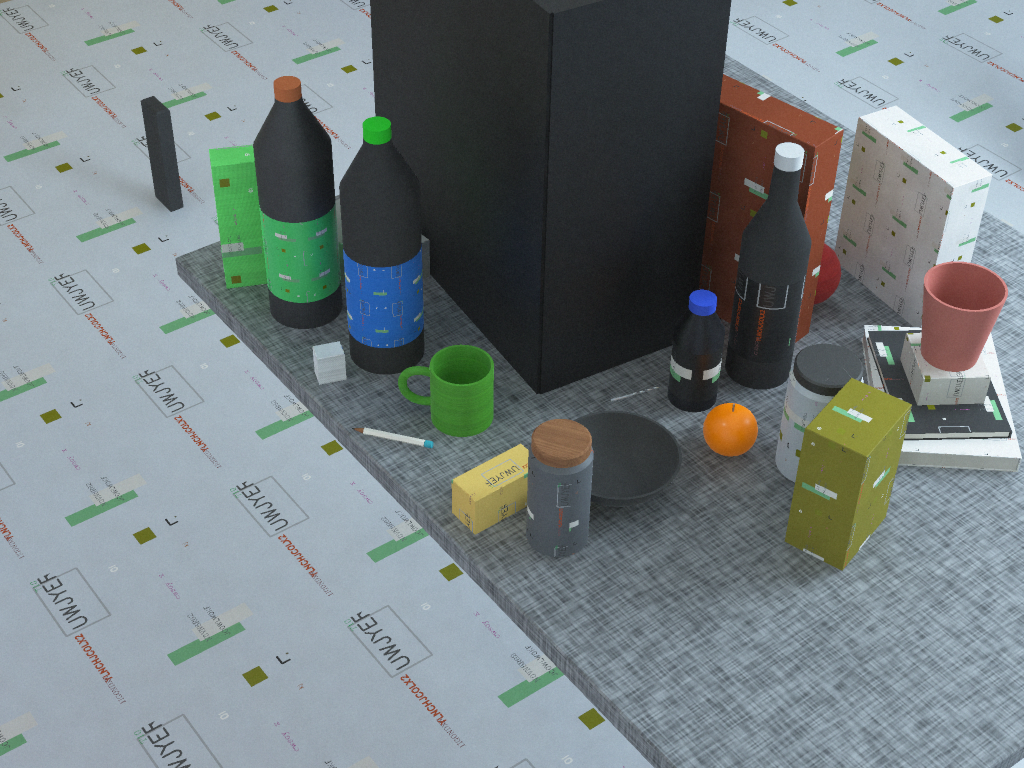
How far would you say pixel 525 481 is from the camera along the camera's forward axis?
1.700 meters

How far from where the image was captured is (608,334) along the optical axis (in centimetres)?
186.4

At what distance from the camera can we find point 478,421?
1800 mm

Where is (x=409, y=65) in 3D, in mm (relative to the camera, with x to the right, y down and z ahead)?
(-119, -369, 1880)

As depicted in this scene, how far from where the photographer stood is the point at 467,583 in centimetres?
270.9

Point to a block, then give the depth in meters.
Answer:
[329, 362], 1.854 meters

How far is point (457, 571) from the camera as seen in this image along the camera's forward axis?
2729 millimetres

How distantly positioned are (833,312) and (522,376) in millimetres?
403

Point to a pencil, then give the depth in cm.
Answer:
(395, 437), 179.7 cm

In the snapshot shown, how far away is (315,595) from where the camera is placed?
8.806 feet

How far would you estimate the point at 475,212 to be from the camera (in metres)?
1.851

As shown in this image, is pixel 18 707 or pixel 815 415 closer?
pixel 815 415

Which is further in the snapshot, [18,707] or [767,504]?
[18,707]

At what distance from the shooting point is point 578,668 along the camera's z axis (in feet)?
5.131

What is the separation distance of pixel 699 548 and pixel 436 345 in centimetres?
43.2

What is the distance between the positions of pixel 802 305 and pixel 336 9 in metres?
2.588

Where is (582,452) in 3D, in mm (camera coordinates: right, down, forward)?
(69, 67, 1585)

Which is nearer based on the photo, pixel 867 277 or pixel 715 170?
pixel 715 170

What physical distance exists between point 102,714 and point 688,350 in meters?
1.213
